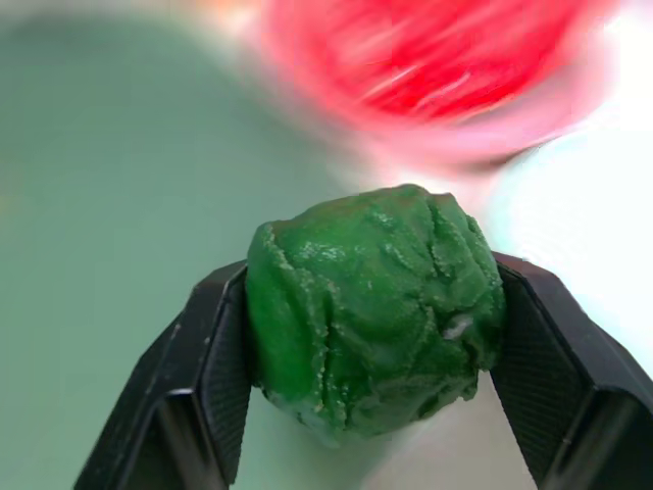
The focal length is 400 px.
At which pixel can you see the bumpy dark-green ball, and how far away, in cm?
[373, 306], 6.8 cm

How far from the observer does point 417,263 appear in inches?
2.82

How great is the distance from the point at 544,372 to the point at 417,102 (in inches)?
6.63

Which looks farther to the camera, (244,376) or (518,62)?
(518,62)

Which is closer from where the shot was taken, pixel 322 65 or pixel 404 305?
pixel 404 305

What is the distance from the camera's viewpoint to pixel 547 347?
66mm

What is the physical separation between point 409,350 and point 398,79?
169 mm

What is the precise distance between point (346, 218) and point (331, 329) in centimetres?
2.1

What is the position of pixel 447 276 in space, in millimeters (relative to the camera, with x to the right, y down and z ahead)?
(23, 6, 73)

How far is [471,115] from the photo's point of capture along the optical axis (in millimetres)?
212

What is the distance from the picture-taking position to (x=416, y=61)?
19.9 centimetres

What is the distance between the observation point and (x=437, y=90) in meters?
0.20

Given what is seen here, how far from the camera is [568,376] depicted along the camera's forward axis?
0.200 ft

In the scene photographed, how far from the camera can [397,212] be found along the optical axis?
0.252 feet

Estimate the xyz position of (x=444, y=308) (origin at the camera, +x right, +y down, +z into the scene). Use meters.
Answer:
(0.022, 0.012, 0.071)

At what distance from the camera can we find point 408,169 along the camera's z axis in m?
0.20
